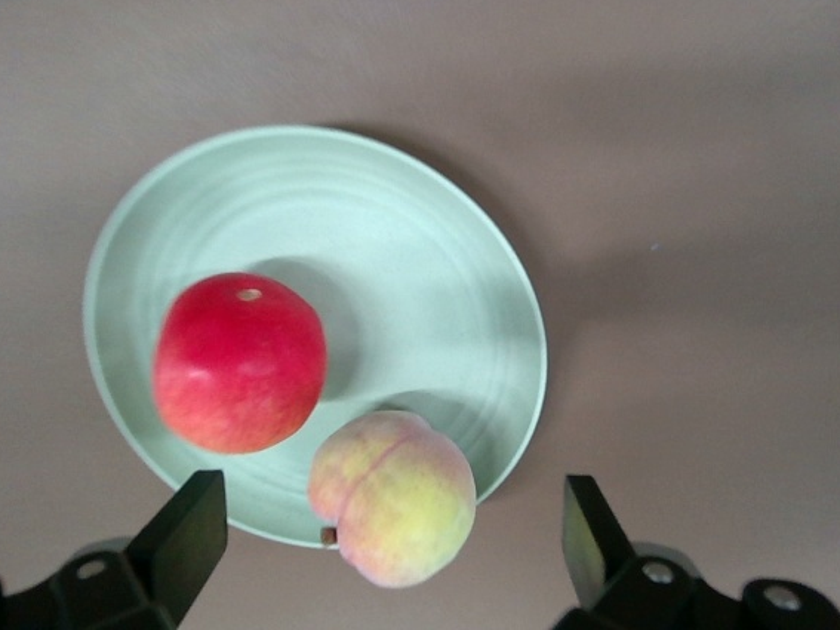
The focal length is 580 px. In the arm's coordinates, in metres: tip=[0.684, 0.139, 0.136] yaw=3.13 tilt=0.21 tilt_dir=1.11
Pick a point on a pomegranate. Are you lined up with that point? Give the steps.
Pomegranate: pixel (240, 360)
Where the gripper would land: (438, 314)
Error right in the picture ≈ -0.075 m
Error up in the picture ≈ 0.004 m
Picture right, in the arm's axes = (cos(yaw), sin(yaw)) = (cos(3.13), sin(3.13)) = (-1.000, 0.012)
Picture up, in the arm's axes = (-sin(yaw), cos(yaw)) = (-0.012, -1.000)
Move = error right × picture right + error up × picture up = -0.075 × (-1.000, 0.012) + 0.004 × (-0.012, -1.000) = (0.075, -0.005) m
Goal = tip + move = (0.684, 0.139) + (0.075, -0.005) = (0.759, 0.134) m
Length of the move = √(0.075² + (-0.005)²) = 0.075 m
Lined up (within 0.02 m)? 0.075 ≥ 0.02, so no
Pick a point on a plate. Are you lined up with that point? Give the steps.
Plate: pixel (405, 276)
Where the gripper would land: (438, 314)
Error right in the picture ≈ -0.016 m
Error up in the picture ≈ 0.021 m
Picture right, in the arm's axes = (cos(yaw), sin(yaw)) = (cos(3.13), sin(3.13)) = (-1.000, 0.012)
Picture up, in the arm's axes = (-sin(yaw), cos(yaw)) = (-0.012, -1.000)
Move = error right × picture right + error up × picture up = -0.016 × (-1.000, 0.012) + 0.021 × (-0.012, -1.000) = (0.016, -0.021) m
Goal = tip + move = (0.684, 0.139) + (0.016, -0.021) = (0.700, 0.118) m
Length of the move = √(0.016² + (-0.021)²) = 0.026 m
Lined up (within 0.02 m)? 0.026 ≥ 0.02, so no
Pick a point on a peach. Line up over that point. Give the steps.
Peach: pixel (393, 498)
Where the gripper would land: (438, 314)
Error right in the picture ≈ -0.013 m
Error up in the picture ≈ -0.053 m
Picture right, in the arm's axes = (cos(yaw), sin(yaw)) = (cos(3.13), sin(3.13)) = (-1.000, 0.012)
Picture up, in the arm's axes = (-sin(yaw), cos(yaw)) = (-0.012, -1.000)
Move = error right × picture right + error up × picture up = -0.013 × (-1.000, 0.012) + (-0.053) × (-0.012, -1.000) = (0.014, 0.053) m
Goal = tip + move = (0.684, 0.139) + (0.014, 0.053) = (0.698, 0.192) m
Length of the move = √(0.014² + 0.053²) = 0.055 m
Lined up before moving (within 0.02 m)? 0.055 ≥ 0.02, so no
